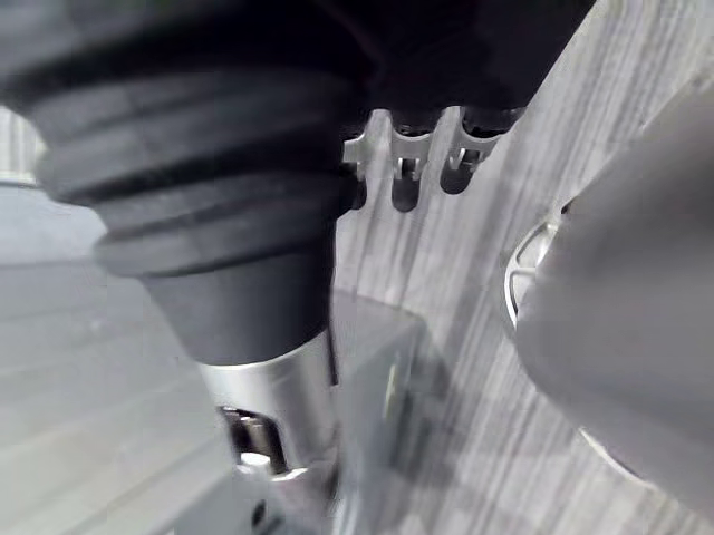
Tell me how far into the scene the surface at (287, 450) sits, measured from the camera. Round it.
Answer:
Approx. 7 cm.
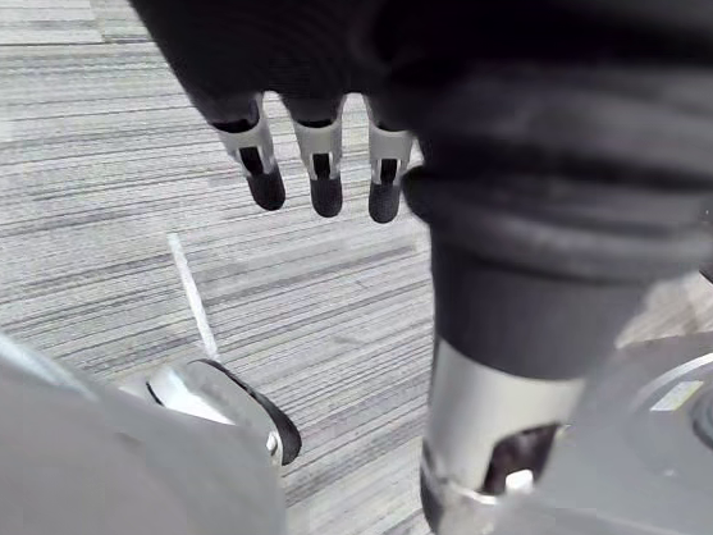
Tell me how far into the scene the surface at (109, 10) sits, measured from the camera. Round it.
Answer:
Approx. 64 cm.
